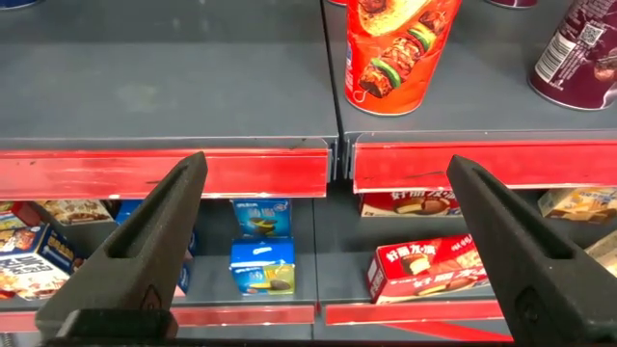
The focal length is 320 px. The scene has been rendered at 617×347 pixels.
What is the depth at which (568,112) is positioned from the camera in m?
0.26

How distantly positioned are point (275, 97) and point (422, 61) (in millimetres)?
123

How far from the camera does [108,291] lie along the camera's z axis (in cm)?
6.7

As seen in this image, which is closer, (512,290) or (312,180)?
(512,290)

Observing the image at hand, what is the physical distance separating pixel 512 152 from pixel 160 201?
25.8 cm

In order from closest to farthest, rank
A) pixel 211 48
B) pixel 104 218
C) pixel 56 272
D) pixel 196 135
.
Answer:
pixel 196 135 < pixel 211 48 < pixel 56 272 < pixel 104 218

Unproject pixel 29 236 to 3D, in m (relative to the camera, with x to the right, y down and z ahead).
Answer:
(-0.433, 0.100, 0.489)

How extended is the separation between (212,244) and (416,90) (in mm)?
525

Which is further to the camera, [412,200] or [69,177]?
[412,200]

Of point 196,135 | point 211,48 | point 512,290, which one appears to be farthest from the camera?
point 211,48

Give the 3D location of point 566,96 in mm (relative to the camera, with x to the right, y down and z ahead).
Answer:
(214, -63, 260)

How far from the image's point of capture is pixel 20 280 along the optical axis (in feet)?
1.73

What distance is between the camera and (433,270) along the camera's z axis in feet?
1.66

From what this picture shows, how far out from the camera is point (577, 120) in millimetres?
256

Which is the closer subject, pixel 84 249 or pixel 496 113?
pixel 496 113

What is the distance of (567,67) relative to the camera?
0.822 ft

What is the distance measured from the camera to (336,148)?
0.25 meters

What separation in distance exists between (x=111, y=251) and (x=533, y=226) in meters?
0.11

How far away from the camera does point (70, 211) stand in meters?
0.65

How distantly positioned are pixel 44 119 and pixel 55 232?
35.4cm

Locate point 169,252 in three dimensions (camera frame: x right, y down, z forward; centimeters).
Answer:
(-3.8, 2.2, 8.7)

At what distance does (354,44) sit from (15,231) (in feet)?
1.94

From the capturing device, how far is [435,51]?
22.0 centimetres
